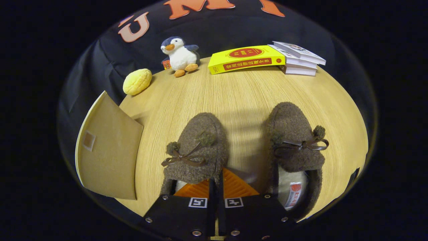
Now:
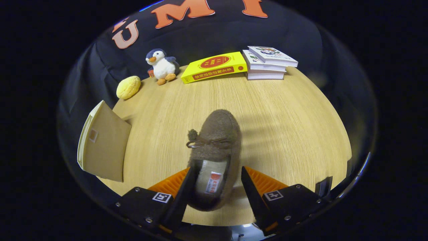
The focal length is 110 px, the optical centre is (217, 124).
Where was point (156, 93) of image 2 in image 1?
[174, 86]
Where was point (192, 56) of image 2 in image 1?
[212, 49]
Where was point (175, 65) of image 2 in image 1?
[196, 55]
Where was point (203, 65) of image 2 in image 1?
[233, 55]
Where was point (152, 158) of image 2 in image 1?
hidden
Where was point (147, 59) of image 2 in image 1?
[163, 46]
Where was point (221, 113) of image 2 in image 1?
[291, 107]
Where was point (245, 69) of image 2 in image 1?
[283, 62]
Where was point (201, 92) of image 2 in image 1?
[239, 83]
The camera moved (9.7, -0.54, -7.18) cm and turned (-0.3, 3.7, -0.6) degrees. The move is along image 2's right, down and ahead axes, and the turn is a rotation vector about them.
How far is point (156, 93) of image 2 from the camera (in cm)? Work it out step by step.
Match in image 1: (174, 86)
Lens distortion: too large to triangulate
Estimated depth: about 42.4 cm
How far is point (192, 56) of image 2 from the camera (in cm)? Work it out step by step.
Match in image 1: (212, 49)
Lens distortion: too large to triangulate
Estimated depth: about 55.0 cm
